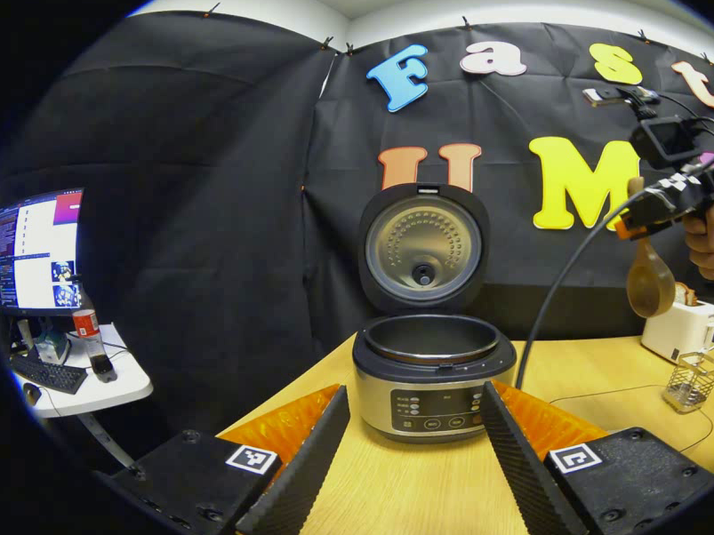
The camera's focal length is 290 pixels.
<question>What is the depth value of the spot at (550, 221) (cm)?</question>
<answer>about 57.6cm</answer>
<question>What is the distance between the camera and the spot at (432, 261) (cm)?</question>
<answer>about 45.4cm</answer>
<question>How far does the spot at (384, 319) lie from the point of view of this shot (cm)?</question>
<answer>about 42.7cm</answer>
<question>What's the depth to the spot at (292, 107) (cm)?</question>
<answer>about 86.5cm</answer>
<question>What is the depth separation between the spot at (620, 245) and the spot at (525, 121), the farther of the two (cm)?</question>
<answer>about 10.6cm</answer>
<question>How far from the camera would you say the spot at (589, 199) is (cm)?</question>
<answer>about 50.2cm</answer>
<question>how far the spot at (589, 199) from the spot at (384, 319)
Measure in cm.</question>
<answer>about 60.4cm</answer>
